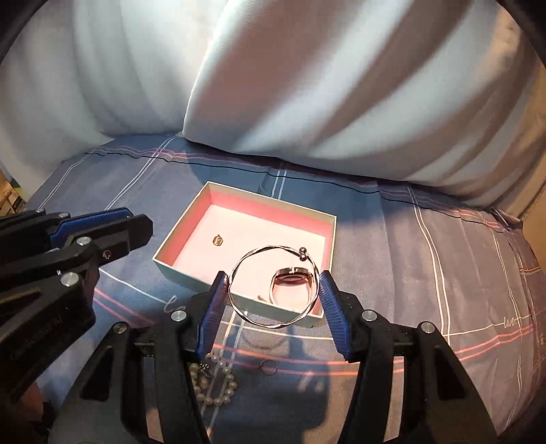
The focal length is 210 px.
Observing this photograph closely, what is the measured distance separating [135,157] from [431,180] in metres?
0.699

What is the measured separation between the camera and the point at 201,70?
7.40 inches

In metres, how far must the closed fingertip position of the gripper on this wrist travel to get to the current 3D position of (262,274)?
0.143

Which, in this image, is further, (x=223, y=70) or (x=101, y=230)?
(x=223, y=70)

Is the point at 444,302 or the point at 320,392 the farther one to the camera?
the point at 444,302

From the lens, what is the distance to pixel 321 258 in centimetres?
29.3

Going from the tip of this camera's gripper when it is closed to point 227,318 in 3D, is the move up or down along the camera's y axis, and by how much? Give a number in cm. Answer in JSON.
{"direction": "down", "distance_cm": 7.9}

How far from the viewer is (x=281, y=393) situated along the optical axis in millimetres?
166

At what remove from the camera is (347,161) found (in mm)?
330

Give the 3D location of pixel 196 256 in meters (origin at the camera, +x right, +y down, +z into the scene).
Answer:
(-0.105, 0.049, 0.273)

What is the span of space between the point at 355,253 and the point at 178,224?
0.254 m

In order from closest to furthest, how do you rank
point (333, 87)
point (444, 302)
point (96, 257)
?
point (96, 257) → point (333, 87) → point (444, 302)

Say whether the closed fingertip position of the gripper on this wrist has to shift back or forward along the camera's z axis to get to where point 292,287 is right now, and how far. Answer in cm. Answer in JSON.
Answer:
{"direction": "forward", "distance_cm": 13.1}

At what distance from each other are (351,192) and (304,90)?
225mm

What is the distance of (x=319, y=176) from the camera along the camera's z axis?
1.333 feet

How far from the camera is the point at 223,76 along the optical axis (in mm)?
195

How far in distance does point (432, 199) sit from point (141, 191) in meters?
0.644

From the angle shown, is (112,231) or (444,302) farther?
(444,302)

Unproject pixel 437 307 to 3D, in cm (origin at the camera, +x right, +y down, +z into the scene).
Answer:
(25.6, 13.4, 22.9)

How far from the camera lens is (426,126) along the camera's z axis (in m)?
0.235

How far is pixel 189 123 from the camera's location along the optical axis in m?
0.299

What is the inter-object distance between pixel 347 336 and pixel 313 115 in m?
0.264

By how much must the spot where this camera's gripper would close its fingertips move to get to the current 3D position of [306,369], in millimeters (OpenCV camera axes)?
(36, 126, 57)

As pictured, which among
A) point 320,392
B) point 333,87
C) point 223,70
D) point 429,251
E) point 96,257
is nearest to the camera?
point 96,257

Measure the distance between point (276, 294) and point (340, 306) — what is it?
176 mm

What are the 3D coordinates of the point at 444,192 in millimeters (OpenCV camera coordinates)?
(450, -74, 408)

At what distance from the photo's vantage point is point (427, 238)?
32.0cm
